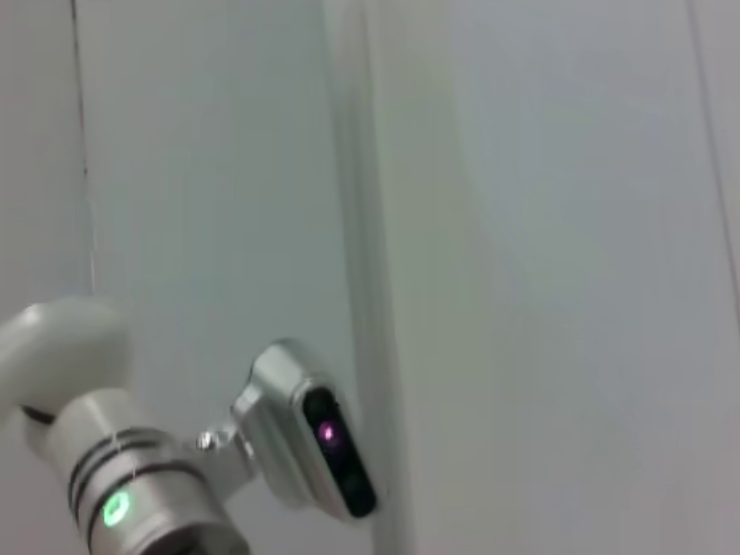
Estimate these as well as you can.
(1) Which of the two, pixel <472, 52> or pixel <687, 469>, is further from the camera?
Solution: pixel <472, 52>
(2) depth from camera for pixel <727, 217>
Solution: 23.1 inches
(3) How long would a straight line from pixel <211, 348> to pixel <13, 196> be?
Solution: 13.7 inches
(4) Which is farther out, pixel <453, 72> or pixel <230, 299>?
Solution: pixel <230, 299>
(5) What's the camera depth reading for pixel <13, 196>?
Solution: 52.6 inches
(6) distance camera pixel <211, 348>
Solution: 51.4 inches
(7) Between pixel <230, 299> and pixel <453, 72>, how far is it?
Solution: 19.6 inches
